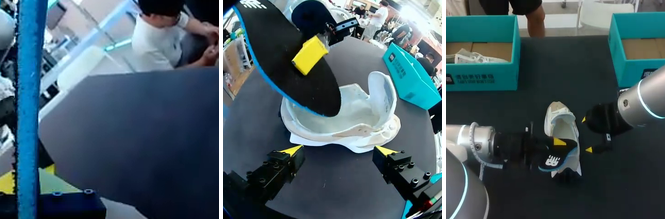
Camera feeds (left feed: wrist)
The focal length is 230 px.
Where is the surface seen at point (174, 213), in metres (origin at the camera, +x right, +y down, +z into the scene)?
(0.077, 0.106, 0.214)

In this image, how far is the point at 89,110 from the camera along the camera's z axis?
0.637 metres

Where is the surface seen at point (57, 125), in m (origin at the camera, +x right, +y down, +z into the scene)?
(-0.171, 0.052, 0.737)

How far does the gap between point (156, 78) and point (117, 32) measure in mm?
2350

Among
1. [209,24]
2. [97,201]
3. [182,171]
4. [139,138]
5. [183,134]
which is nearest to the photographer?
[97,201]

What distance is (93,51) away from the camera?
1.656m

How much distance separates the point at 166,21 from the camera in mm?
1141

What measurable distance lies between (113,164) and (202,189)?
178 millimetres

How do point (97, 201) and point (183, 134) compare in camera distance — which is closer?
point (97, 201)

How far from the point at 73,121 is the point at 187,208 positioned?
1.625 feet

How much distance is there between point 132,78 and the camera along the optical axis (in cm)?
61.1

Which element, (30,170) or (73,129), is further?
(73,129)

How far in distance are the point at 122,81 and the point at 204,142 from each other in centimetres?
41.0

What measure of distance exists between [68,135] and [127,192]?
34.0 centimetres

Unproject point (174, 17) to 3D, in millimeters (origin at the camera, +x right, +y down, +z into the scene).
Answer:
(382, -463, 1112)

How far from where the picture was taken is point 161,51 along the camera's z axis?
4.199 feet

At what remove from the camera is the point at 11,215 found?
0.068 metres

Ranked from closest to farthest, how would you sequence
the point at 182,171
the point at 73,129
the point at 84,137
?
the point at 182,171, the point at 84,137, the point at 73,129

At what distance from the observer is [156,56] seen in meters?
1.275

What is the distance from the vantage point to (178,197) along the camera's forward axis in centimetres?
22.9

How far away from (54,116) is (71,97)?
0.363ft

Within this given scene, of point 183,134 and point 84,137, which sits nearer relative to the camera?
point 183,134

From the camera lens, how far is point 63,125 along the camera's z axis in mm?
693
